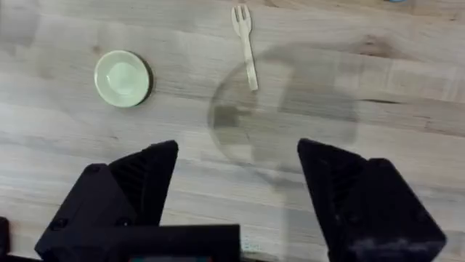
To fit around the pale yellow plate at pixel x=121, y=79, the fingers should spread 3.2 inches.
The wooden fork at pixel x=241, y=18 sits 14.0 inches from the camera.
The distance between the camera and the pale yellow plate at pixel x=121, y=79 comes out to 15.1 inches.
